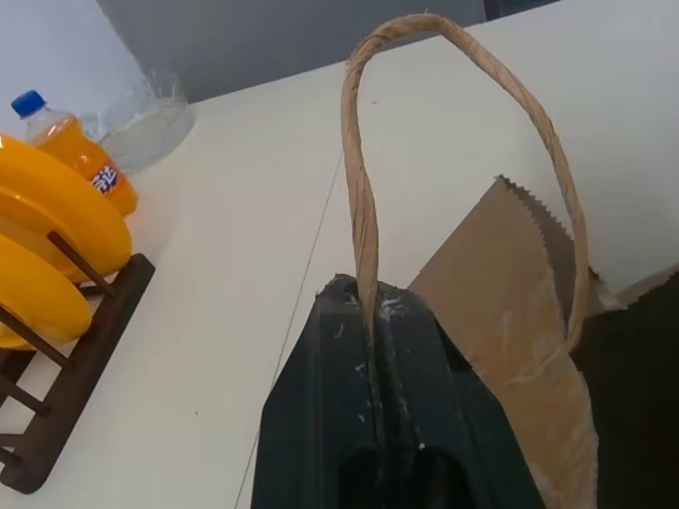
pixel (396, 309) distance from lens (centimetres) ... 7.8
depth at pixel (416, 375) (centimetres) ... 6.6
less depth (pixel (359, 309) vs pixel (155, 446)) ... pixel (359, 309)
